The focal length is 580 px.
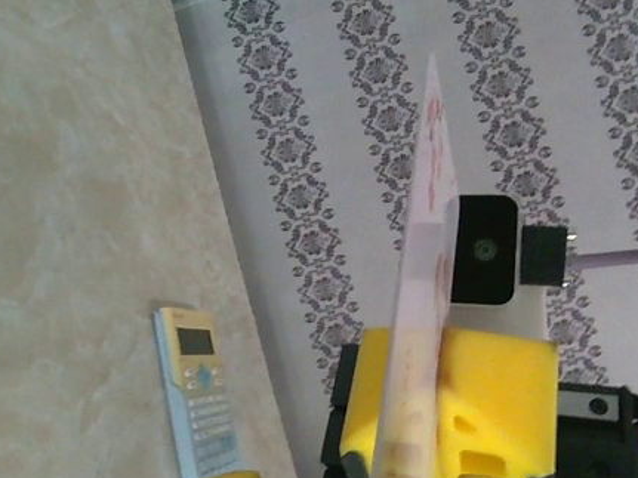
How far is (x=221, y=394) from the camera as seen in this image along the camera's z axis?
0.502 meters

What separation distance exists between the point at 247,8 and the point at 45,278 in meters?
0.507

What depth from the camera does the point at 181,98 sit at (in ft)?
2.125

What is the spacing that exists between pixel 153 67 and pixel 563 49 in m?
0.446

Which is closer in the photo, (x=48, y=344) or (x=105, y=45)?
(x=48, y=344)

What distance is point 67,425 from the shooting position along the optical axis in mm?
345

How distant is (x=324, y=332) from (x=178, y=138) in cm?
28.7

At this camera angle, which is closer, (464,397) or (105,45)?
(464,397)

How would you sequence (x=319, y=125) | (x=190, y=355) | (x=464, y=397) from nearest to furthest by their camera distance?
(x=464, y=397) → (x=190, y=355) → (x=319, y=125)

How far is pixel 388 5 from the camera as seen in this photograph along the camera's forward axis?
71.3 centimetres

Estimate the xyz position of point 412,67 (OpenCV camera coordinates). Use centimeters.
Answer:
(11.2, -20.3, 70.4)

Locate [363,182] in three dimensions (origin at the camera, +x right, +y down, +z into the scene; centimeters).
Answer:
(5.5, -6.7, 71.6)

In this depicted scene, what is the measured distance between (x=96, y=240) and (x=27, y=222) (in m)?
0.065

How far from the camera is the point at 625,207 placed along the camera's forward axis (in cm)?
63.7

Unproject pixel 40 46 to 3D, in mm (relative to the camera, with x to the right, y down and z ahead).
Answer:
(-196, -135, 433)

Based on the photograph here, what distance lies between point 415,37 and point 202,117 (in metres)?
0.278

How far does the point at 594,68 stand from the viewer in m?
0.650

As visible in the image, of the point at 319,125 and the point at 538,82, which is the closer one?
the point at 538,82

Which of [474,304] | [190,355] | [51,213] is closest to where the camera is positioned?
[474,304]

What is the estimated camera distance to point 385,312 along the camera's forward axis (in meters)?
0.703

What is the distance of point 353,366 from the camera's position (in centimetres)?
20.9

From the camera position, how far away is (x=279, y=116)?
2.440ft

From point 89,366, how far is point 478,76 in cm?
52.8
